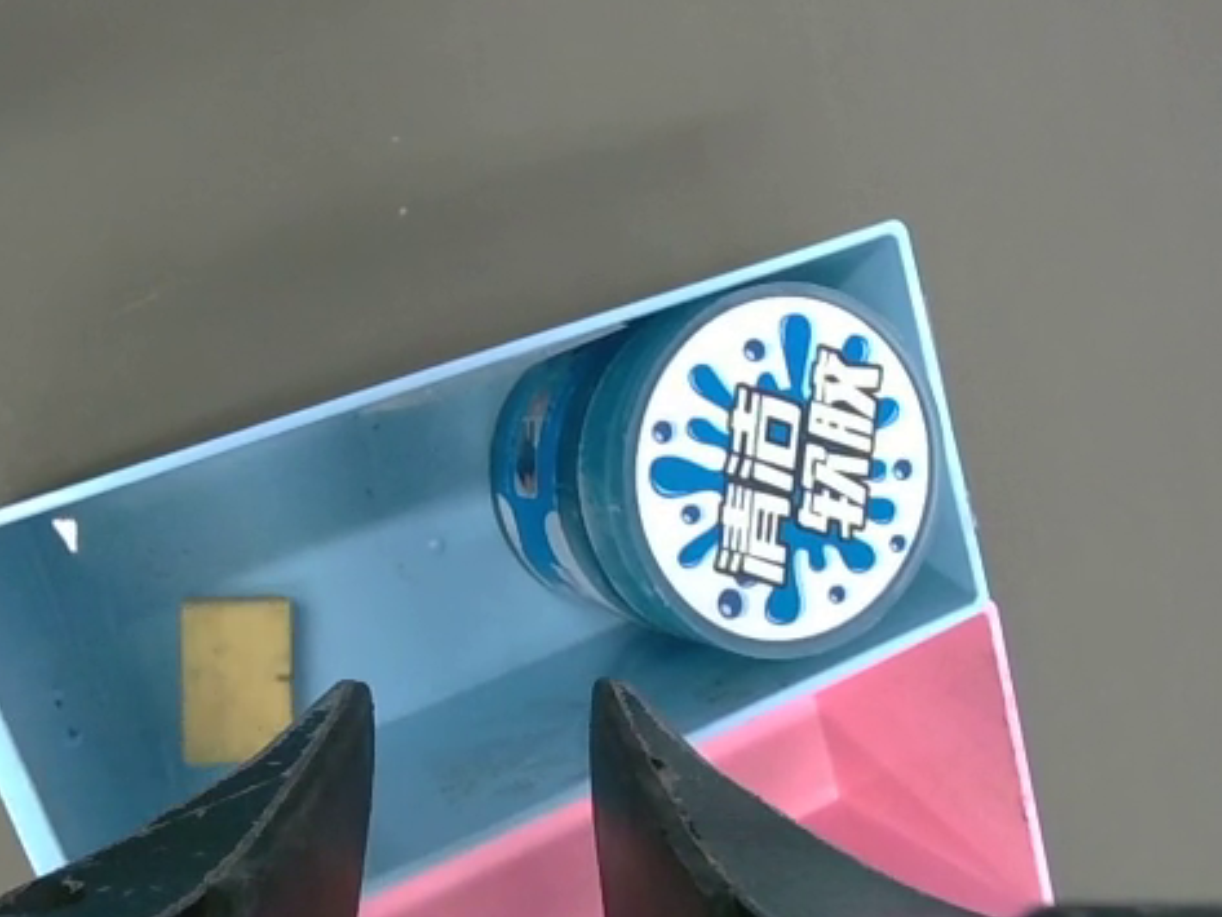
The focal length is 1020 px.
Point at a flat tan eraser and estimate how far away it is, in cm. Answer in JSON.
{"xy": [236, 675], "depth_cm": 20.4}
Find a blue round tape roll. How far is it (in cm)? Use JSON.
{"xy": [778, 466], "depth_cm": 17.1}
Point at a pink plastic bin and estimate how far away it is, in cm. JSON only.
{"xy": [895, 791], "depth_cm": 24.7}
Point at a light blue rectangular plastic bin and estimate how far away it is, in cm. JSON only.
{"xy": [381, 595], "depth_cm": 22.3}
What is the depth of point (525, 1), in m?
0.22
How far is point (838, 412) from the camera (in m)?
0.17
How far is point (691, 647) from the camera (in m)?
0.21
